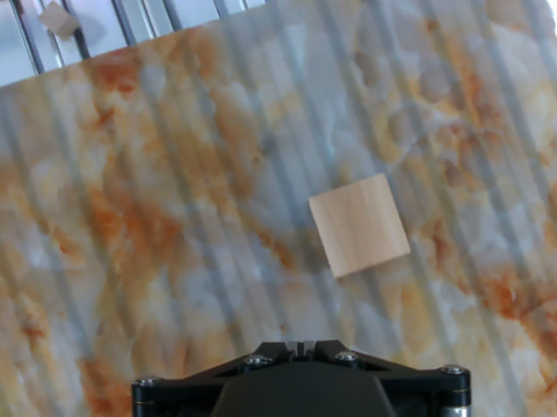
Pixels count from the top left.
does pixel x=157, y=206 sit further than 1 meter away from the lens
no

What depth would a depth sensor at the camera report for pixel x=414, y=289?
0.427 meters

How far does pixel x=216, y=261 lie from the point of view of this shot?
0.436 meters

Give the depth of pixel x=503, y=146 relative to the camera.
0.427 meters

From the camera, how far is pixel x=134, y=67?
0.443 meters

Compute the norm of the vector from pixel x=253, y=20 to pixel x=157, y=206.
0.174 meters

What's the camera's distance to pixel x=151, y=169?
0.440 meters

